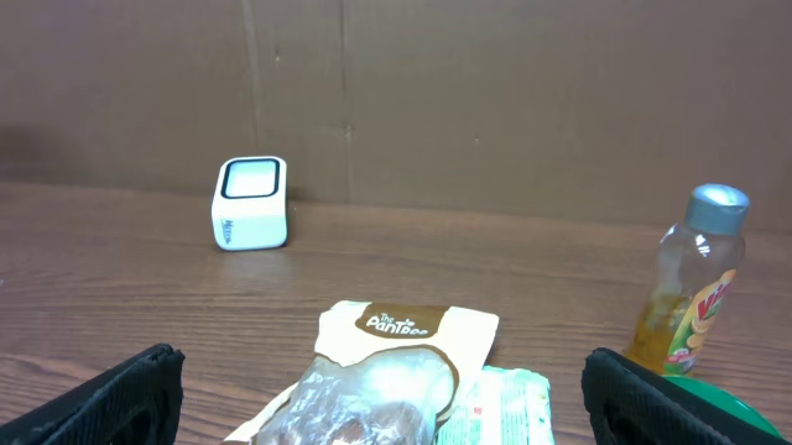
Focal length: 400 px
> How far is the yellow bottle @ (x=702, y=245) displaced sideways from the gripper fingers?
20.5 centimeters to the right
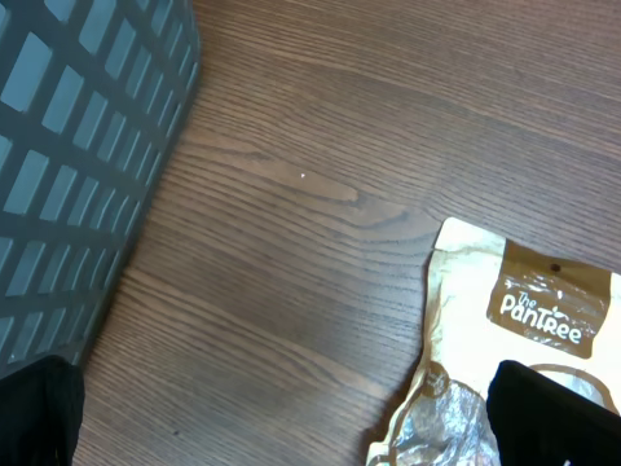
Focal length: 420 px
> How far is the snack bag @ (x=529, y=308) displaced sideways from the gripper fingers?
16.7 centimeters to the right
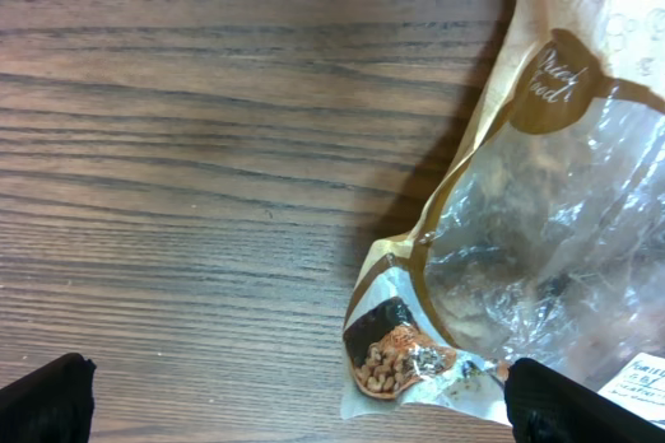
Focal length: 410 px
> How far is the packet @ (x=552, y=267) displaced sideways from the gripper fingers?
6.1 centimeters to the right
